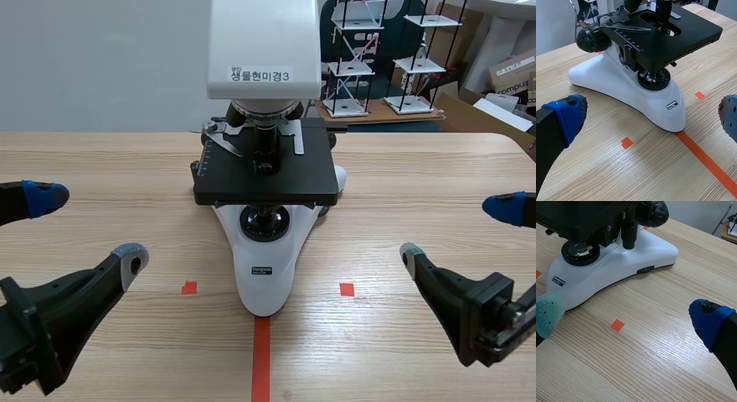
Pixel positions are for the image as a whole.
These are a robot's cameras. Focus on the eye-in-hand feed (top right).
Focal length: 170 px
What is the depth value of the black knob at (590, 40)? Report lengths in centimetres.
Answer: 31.3 cm.
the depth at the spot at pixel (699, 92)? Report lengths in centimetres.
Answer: 40.9 cm.
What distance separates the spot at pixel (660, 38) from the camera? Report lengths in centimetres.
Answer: 22.7 cm.
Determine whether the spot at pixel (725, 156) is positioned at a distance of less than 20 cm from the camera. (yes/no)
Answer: No.
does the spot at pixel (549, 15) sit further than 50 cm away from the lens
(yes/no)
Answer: Yes.
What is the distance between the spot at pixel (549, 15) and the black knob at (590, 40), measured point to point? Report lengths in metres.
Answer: 1.185 m.
